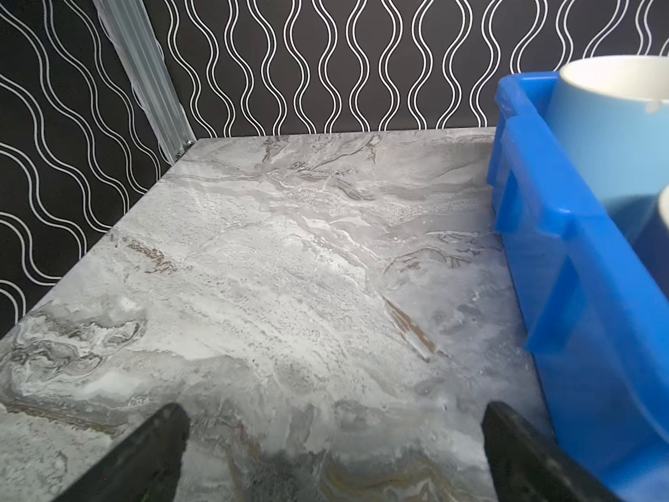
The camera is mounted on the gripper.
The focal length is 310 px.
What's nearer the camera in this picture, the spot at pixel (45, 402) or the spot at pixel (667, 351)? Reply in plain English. The spot at pixel (667, 351) is closer.
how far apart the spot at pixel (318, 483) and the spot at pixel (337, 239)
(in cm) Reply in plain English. Roughly 16.5 centimetres.
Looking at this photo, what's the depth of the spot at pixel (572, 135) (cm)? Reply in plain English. Approximately 17.4 centimetres.
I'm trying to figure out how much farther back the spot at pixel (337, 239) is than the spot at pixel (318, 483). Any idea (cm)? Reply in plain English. 12.2 centimetres.
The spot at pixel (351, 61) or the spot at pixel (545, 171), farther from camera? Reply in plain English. The spot at pixel (351, 61) is the more distant one.
